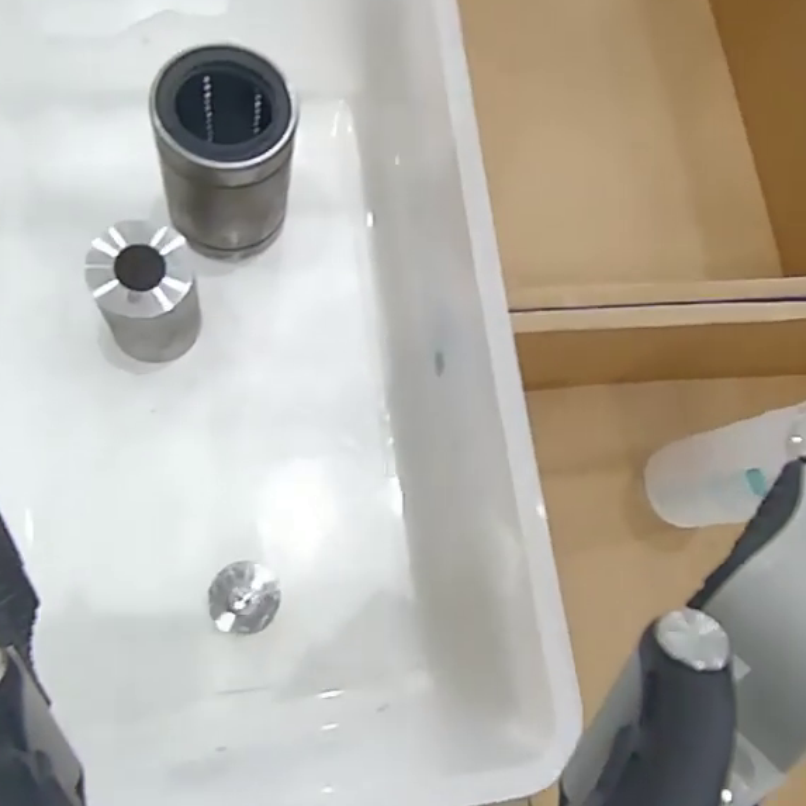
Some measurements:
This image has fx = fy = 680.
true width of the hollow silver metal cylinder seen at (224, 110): 4.6 centimetres.
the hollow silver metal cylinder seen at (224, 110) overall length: 7.4 centimetres.
